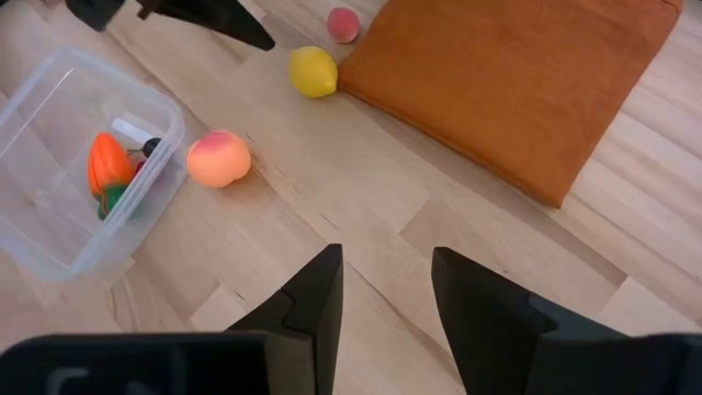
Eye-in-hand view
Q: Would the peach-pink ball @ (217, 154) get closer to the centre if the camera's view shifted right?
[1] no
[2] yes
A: [1] no
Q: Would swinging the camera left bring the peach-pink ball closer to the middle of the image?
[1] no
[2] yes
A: [2] yes
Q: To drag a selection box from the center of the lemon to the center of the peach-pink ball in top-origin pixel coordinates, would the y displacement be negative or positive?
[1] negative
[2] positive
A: [2] positive
